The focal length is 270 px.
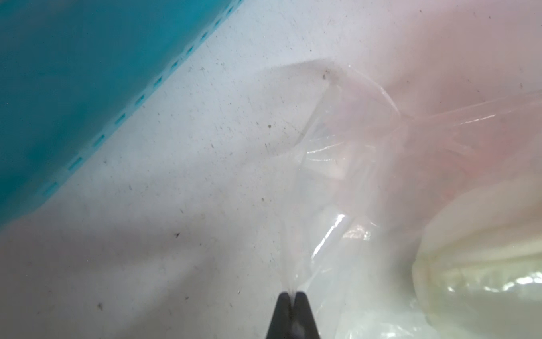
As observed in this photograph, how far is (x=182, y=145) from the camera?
13.3 cm

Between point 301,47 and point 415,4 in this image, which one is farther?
point 415,4

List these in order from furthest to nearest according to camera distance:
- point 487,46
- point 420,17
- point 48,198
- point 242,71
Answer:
point 487,46 > point 420,17 > point 242,71 > point 48,198

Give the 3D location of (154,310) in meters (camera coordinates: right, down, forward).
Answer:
(-0.048, 0.055, 0.118)

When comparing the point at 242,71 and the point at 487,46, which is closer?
the point at 242,71

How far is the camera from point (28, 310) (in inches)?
4.16

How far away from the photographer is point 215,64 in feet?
0.479

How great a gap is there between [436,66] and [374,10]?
0.068 metres

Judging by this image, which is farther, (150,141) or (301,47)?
(301,47)

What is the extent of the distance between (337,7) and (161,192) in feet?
0.541

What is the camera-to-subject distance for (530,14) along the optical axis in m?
0.299

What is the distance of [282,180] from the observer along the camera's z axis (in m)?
0.145

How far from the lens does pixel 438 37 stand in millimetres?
222

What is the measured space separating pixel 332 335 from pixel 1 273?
138mm

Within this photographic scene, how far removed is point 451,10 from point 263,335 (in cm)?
30.0

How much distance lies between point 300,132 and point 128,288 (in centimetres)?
10.7

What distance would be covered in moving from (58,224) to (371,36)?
0.689ft

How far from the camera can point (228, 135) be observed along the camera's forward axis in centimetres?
14.0

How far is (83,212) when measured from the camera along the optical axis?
116mm

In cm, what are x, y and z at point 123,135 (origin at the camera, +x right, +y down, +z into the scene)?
(-6.6, -1.5, 12.6)

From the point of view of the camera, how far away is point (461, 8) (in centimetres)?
24.7

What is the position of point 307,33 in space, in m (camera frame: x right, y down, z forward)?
(0.025, -0.084, 0.171)

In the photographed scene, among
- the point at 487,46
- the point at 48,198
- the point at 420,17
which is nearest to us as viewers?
the point at 48,198
